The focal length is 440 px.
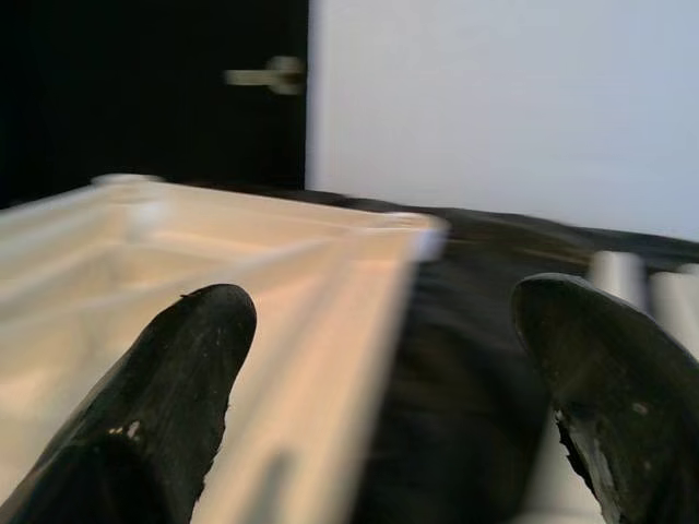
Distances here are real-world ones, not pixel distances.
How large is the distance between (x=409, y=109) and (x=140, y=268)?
40.9 centimetres

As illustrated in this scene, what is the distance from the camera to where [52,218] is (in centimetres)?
40.7

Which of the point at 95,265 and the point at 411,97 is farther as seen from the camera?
the point at 411,97

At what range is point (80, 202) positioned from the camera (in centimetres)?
44.2

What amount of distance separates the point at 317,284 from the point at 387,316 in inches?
3.19

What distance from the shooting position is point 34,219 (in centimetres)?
39.5

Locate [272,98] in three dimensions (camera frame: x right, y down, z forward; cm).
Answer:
(-14.3, -28.3, 78.1)

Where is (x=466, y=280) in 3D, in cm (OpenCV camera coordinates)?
(9.9, 2.0, 38.1)

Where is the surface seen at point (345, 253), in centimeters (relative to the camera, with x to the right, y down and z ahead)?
(-0.6, -0.3, 38.8)

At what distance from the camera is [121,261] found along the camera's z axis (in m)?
0.36

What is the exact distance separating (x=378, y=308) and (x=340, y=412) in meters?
0.10

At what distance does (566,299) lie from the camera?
8.2 cm

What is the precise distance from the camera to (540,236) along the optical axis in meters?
0.48

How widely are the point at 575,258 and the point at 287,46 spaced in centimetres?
58.2

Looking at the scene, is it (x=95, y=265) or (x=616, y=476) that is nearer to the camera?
(x=616, y=476)

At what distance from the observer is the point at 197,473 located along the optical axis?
2.84 inches

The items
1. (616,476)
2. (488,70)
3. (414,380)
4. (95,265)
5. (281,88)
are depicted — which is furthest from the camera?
(281,88)

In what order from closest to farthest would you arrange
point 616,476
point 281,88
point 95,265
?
1. point 616,476
2. point 95,265
3. point 281,88

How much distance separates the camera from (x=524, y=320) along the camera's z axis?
98mm

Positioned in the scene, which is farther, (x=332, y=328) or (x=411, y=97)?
(x=411, y=97)

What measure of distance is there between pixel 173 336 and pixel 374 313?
8.80 inches

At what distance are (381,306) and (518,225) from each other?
27.9 cm

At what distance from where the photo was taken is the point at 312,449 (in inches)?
7.46
